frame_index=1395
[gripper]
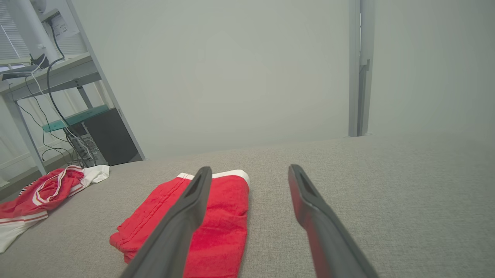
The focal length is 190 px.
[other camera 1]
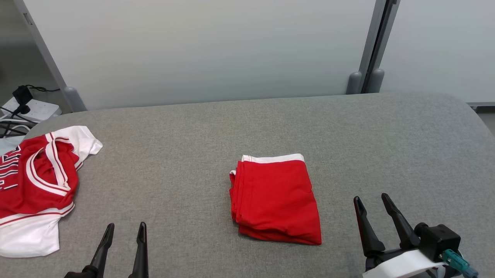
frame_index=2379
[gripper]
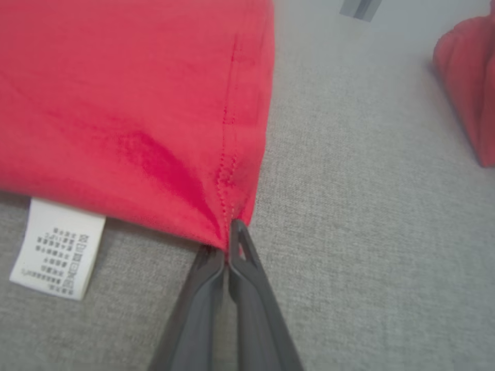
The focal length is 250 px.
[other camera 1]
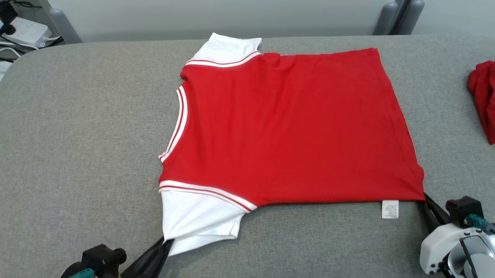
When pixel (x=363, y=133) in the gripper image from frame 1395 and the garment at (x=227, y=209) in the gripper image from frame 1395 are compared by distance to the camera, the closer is the garment at (x=227, y=209) in the gripper image from frame 1395.
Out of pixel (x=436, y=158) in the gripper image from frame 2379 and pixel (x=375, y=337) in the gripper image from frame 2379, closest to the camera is pixel (x=375, y=337) in the gripper image from frame 2379.
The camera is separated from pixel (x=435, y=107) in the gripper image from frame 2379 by 7.7in.
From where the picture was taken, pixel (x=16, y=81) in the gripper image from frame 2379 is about 4.5in away.
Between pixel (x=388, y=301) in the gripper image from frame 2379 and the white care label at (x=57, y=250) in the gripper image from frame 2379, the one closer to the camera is the white care label at (x=57, y=250) in the gripper image from frame 2379.
